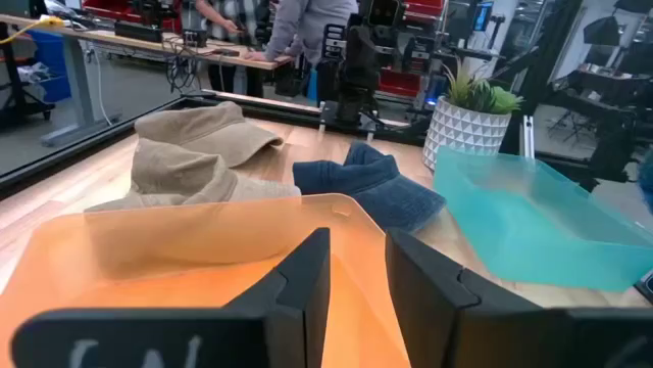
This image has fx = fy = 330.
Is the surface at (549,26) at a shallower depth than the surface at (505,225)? Nope
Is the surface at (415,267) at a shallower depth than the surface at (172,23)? Yep
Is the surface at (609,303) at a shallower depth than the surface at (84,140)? Yep
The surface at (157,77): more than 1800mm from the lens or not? Yep
